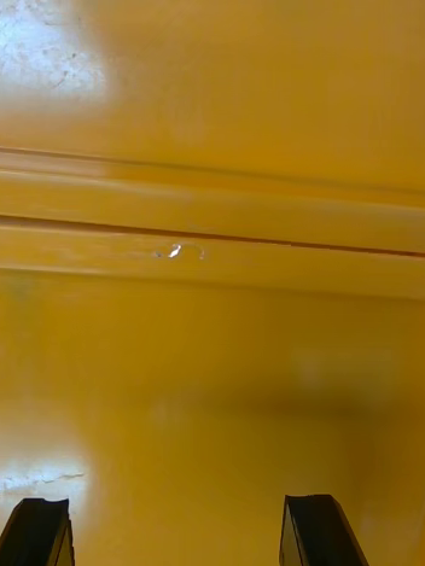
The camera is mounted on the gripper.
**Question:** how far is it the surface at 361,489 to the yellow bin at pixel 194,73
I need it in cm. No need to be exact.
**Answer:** Roughly 23 cm.

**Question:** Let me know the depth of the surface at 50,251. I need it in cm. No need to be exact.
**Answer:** Roughly 15 cm.

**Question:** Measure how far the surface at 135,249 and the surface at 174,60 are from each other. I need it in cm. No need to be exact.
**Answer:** Roughly 10 cm.

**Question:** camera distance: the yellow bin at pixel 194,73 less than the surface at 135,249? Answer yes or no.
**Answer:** No.

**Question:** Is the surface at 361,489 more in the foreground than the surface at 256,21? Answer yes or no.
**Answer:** No.

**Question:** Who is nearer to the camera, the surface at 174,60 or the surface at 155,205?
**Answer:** The surface at 155,205.

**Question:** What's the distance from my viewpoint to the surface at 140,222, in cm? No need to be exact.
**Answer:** Roughly 15 cm.

